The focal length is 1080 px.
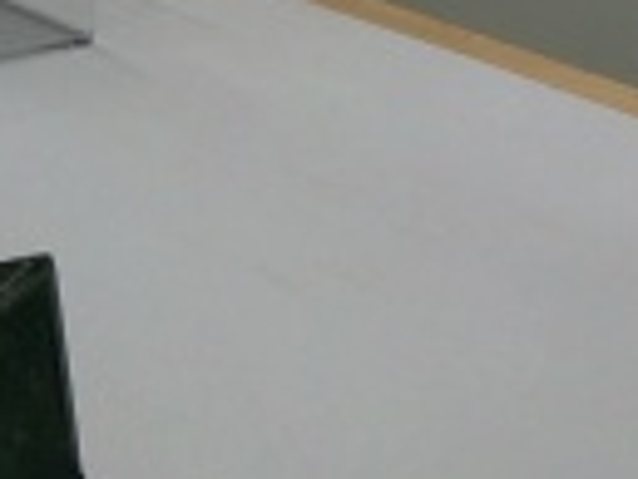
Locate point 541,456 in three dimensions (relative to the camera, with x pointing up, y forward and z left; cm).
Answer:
(-5.2, 25.4, -5.4)

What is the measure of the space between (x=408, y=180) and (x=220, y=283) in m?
0.10

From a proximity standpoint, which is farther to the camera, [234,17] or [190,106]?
[234,17]

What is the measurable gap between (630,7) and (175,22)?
3.738ft

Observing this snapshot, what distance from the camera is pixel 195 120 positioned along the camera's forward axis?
0.42 meters

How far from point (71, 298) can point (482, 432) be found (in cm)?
11.8

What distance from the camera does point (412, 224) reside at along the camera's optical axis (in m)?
0.36

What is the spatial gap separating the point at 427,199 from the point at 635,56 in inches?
49.39

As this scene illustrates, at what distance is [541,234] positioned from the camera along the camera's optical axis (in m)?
0.36

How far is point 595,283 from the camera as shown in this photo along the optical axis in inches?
12.96

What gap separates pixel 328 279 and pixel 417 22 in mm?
334

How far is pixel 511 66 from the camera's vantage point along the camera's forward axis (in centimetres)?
56.6

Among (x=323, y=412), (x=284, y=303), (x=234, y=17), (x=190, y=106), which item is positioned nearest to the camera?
(x=323, y=412)

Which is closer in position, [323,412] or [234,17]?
[323,412]

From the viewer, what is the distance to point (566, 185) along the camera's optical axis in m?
0.39

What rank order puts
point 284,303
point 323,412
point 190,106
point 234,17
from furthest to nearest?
point 234,17 > point 190,106 > point 284,303 > point 323,412

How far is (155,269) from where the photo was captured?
320mm

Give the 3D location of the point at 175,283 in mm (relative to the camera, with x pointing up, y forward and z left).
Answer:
(-12, 314, 39)

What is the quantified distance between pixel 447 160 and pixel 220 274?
0.12 meters

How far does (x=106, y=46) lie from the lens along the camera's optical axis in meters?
0.48

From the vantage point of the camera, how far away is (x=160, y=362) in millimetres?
280

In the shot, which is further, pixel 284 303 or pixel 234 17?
pixel 234 17

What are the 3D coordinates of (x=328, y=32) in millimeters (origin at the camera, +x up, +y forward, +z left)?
(101, 526, -6)
